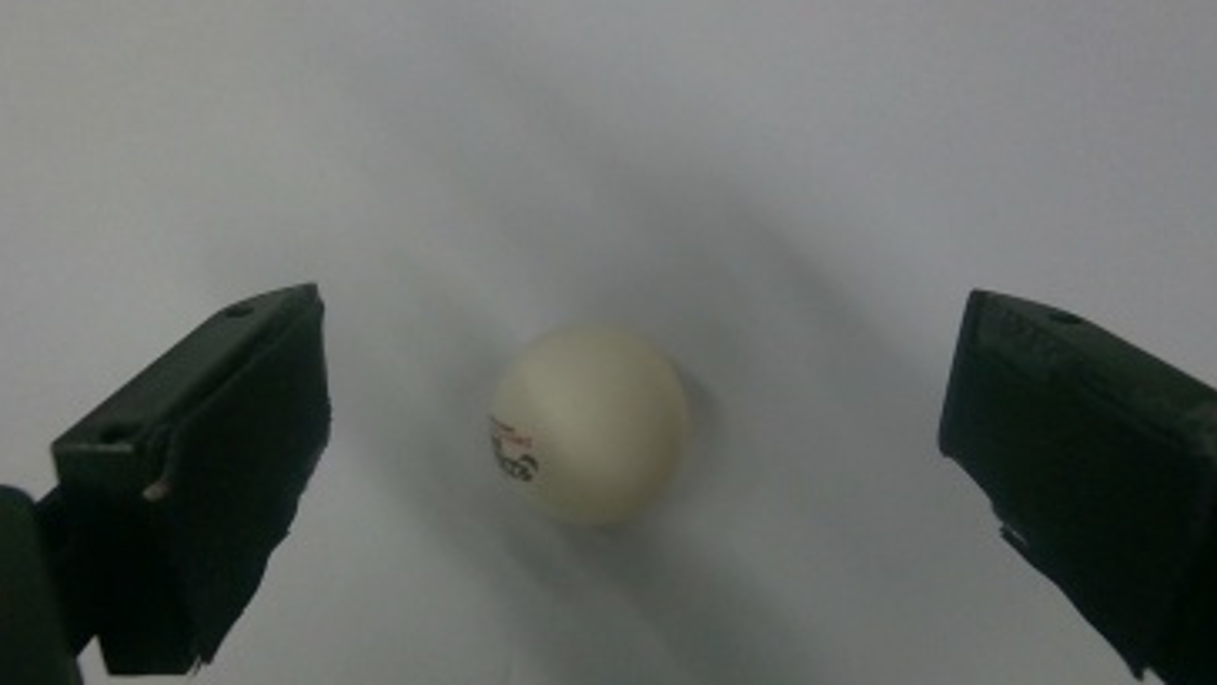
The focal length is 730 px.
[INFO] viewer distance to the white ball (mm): 133
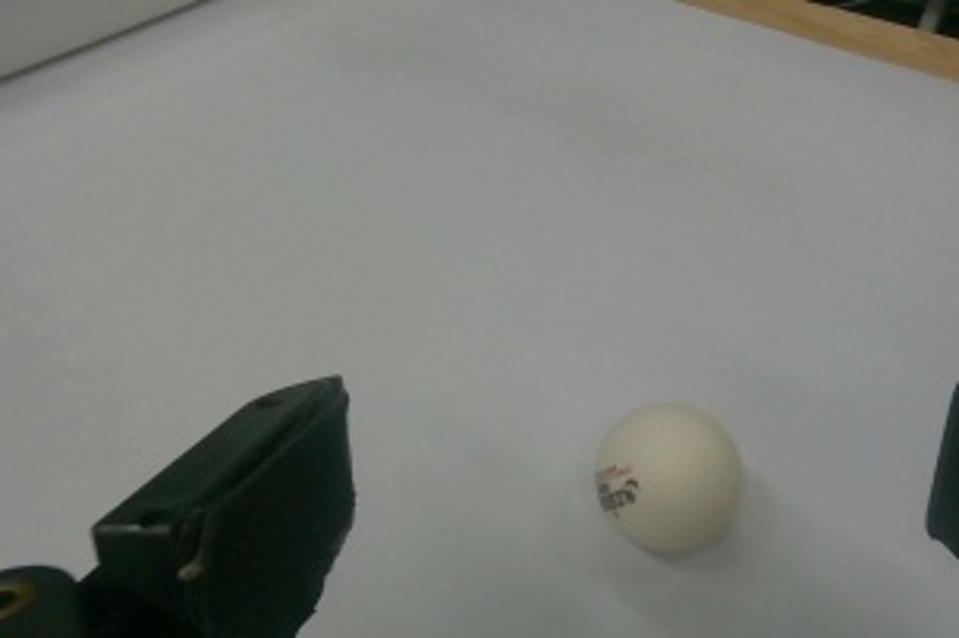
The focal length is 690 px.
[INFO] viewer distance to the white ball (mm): 173
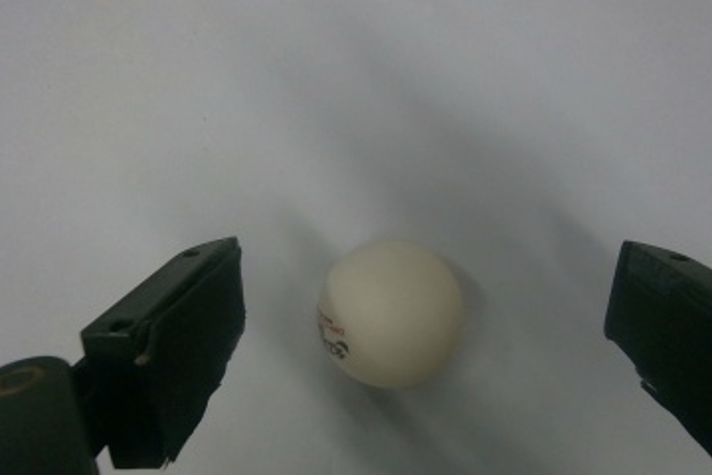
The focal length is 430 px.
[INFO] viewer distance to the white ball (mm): 105
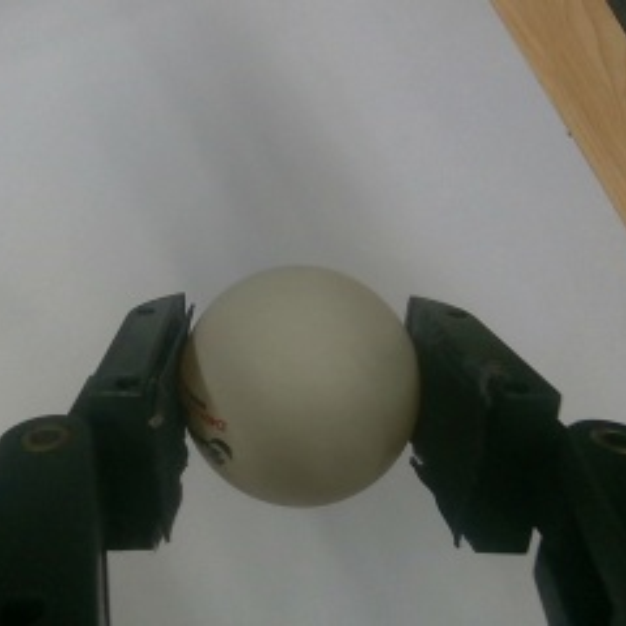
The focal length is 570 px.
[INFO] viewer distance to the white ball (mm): 85
